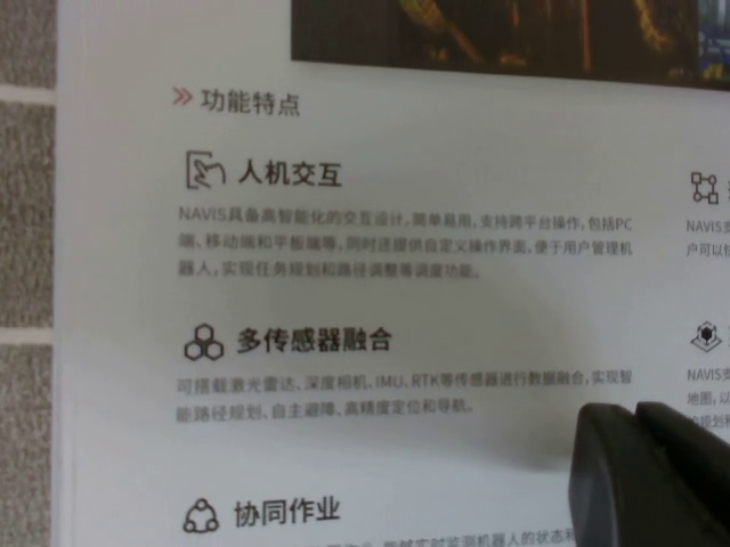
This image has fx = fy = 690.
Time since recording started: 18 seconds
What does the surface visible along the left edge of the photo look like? It is a brownish-grey, speckled surface crossed by pale lines.
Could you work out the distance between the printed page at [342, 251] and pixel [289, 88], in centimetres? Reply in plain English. About 3.2 cm apart.
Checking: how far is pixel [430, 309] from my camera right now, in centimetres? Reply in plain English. Approximately 12.9 cm.
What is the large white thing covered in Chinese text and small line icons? It is a printed page, like one from a product brochure.
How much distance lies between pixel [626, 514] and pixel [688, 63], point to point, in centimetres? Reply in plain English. Estimated: 10.8 cm.
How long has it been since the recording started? 18 seconds
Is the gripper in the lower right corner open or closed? It looks closed, as its dark fingers appear to be together.
